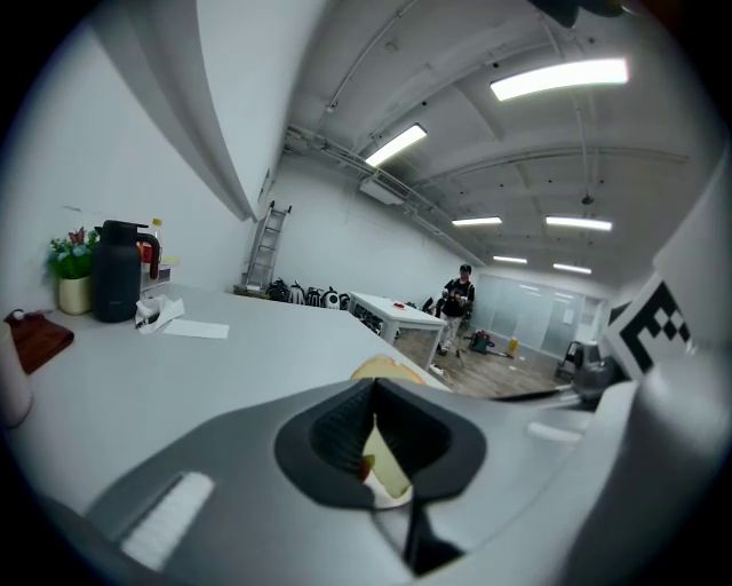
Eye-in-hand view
How far from the camera would you say point 414,350 is, in meters? -> 2.59
How far away does point 486,264 sit from the point where this was shot, in meters? -> 5.46
Could you estimate how far point 519,261 is from the camera, in meters? -> 4.48
Now find how far point 414,350 is from point 247,246. Report lengths in meters. -> 3.29
Pick the farther one: point 325,190 or point 222,215. -> point 325,190
Camera distance of point 271,208, in meters? -> 2.66
